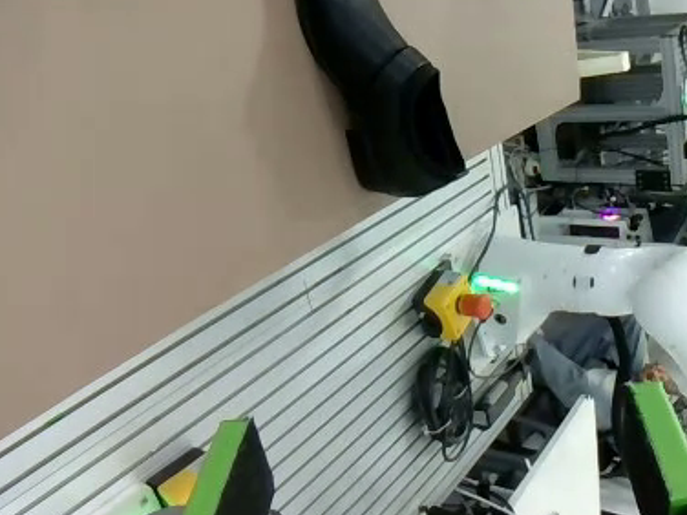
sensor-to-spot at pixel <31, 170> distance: 40.3 cm.
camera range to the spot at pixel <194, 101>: 49.6 cm.
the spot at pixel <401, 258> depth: 95.4 cm.
